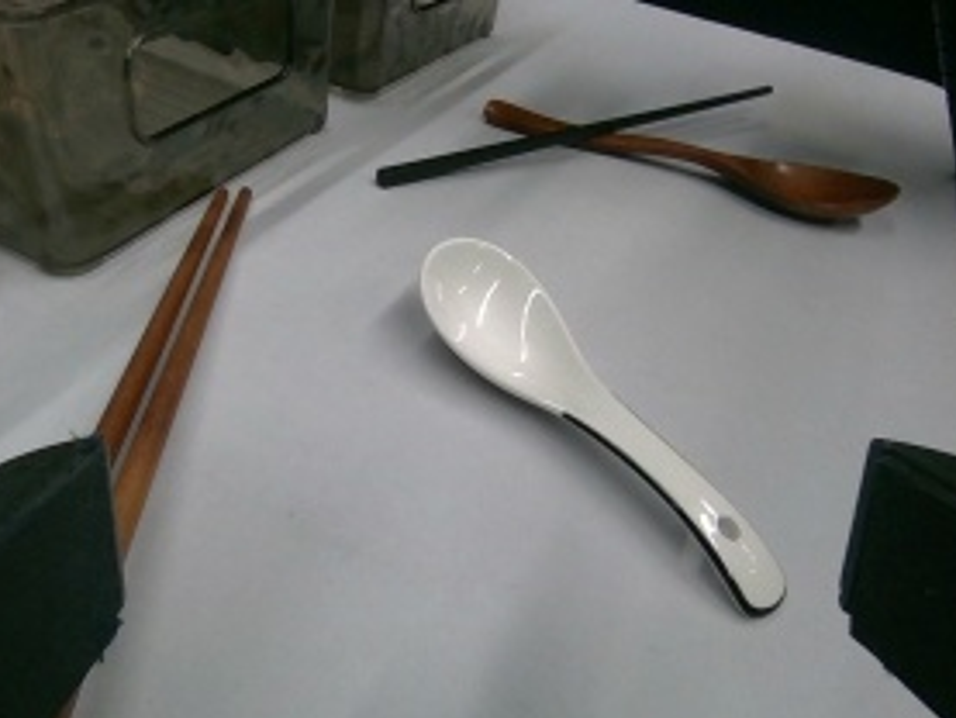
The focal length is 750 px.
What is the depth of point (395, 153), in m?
0.316
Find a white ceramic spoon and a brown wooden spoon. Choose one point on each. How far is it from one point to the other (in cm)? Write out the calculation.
White ceramic spoon: at (547, 364), depth ≈ 21.7 cm
Brown wooden spoon: at (750, 170), depth ≈ 32.6 cm
Offset in the image plane ≈ 14.2 cm
Depth offset = 32.6 − 21.7 = 10.9 cm
Total distance = √(offset in the image plane² + depth offset²) = √(14.2² + 10.9²) = 17.9 cm
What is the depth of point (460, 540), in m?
0.183
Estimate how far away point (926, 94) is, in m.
0.464
